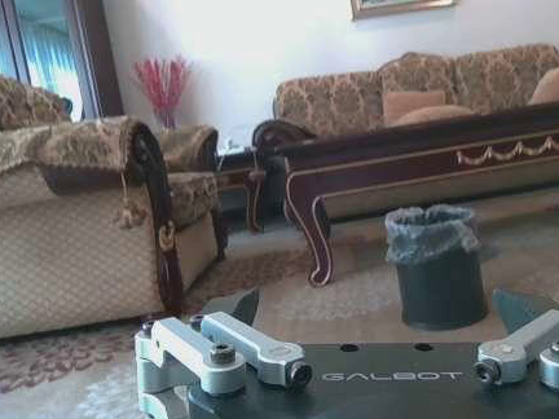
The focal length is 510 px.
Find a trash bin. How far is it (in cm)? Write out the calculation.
Pixel: (431, 243)
Edge pixels: (397, 272), (477, 263)
Size in the image = sqrt((477 - 397)**2 + (272 - 263)**2) = 81 px
Actual size ~ 20.2 cm
Depth = focal length * actual size / size in the image = 510 * 20.2 / 81 = 127.2 cm
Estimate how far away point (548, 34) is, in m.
3.952
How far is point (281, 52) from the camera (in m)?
3.863
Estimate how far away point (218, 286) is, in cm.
203.5
